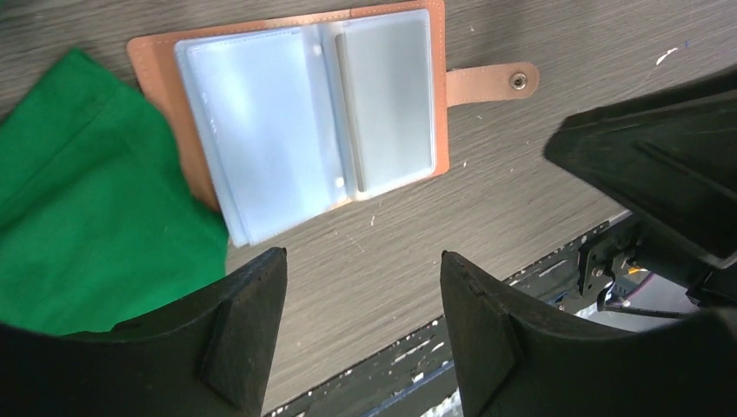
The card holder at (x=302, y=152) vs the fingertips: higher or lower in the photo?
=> Higher
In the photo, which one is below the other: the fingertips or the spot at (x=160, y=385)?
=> The spot at (x=160, y=385)
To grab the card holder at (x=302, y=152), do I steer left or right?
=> Left
